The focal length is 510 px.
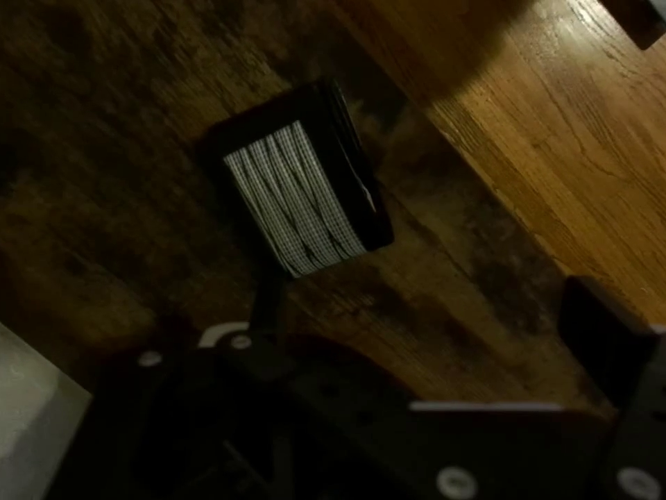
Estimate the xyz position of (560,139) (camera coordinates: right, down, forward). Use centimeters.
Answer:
(47.4, -23.0, 106.6)

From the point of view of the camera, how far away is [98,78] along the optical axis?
13.06 inches

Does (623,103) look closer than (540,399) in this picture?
No

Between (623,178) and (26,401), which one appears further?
(623,178)

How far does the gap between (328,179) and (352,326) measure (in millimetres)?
126

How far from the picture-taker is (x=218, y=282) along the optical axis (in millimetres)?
380

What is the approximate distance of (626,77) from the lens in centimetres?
100.9

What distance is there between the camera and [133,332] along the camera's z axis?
15.80 inches

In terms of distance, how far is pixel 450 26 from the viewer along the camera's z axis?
1.01 metres

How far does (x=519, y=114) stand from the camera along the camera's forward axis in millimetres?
1055

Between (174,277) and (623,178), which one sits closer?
(174,277)

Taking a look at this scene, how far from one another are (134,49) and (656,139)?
3.538 ft

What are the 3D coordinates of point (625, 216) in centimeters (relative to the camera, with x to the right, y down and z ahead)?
(63.7, -7.3, 111.2)

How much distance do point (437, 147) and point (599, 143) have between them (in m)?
0.89

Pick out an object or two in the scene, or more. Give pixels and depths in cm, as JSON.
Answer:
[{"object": "tabletop", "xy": [113, 174], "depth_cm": 35.5}]

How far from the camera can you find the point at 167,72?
0.33 metres

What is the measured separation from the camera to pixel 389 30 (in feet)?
3.36
